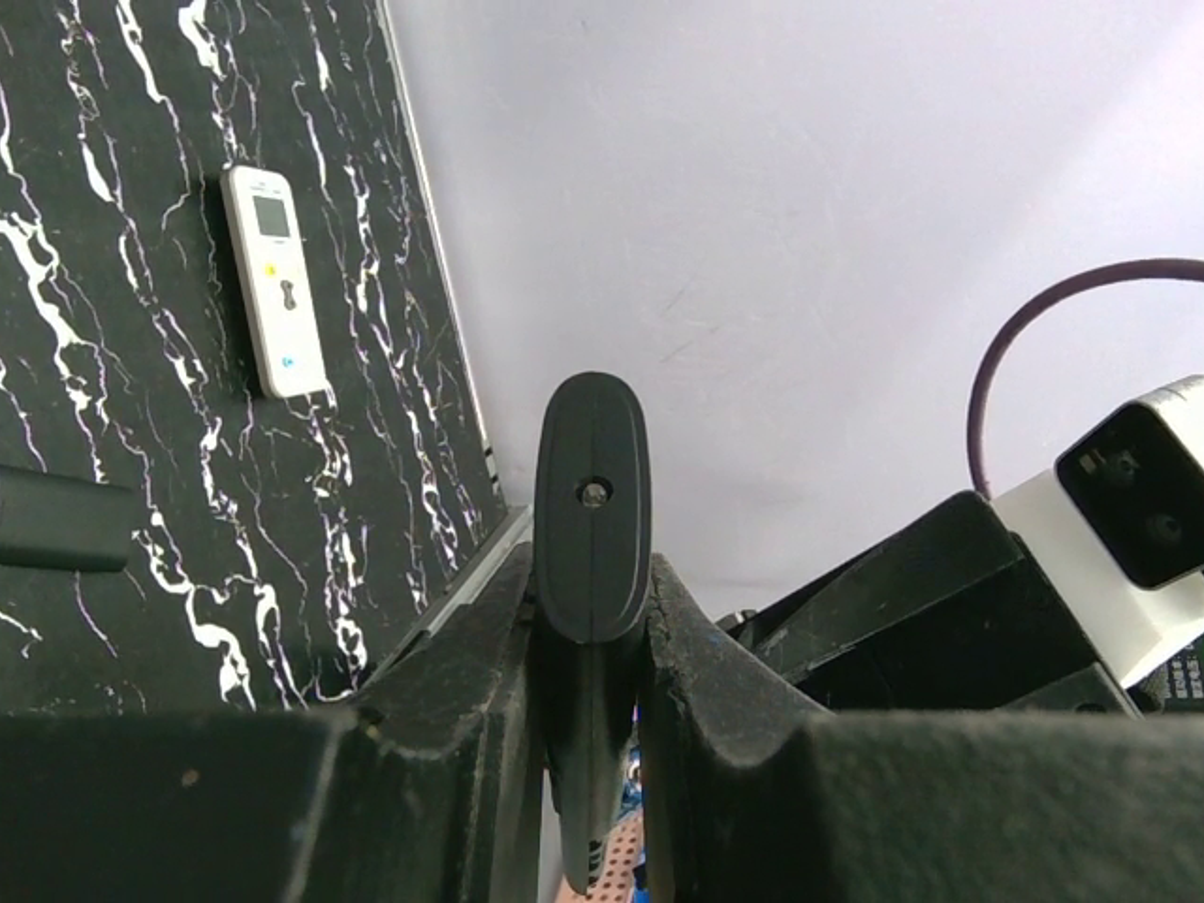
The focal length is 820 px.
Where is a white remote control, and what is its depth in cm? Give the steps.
Position in the image: (256, 189)
Edge pixels: (252, 168), (297, 393)
Span in the image = sqrt((297 - 252)^2 + (393 - 168)^2) = 229 px
True span ≈ 13.0 cm
Depth = focal length * true span / span in the image = 820 * 13.0 / 229 = 46.6 cm
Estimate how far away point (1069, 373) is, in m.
0.696
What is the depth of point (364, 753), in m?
0.039
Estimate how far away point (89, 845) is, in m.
0.030
